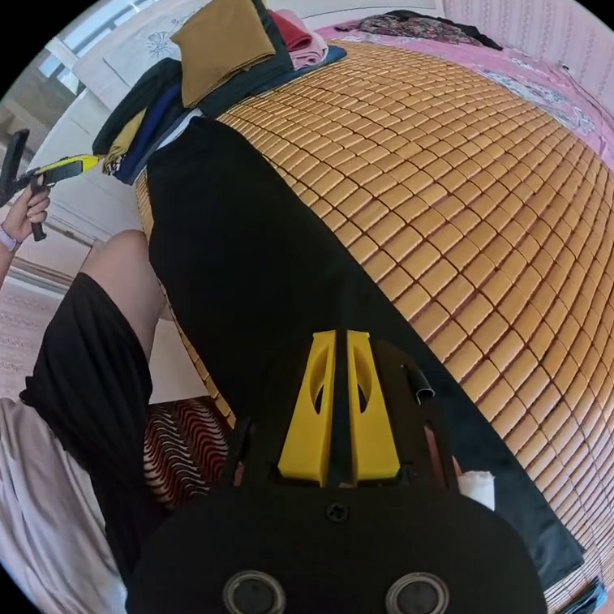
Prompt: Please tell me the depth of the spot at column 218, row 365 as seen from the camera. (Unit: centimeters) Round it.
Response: 22

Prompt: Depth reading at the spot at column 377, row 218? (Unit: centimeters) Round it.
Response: 22

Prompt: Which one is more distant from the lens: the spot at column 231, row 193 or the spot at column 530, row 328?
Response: spot at column 231, row 193

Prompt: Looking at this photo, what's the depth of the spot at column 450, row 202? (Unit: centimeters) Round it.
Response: 20

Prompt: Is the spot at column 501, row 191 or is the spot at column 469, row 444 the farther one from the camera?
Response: spot at column 501, row 191

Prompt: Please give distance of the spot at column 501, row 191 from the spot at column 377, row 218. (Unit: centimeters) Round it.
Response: 17

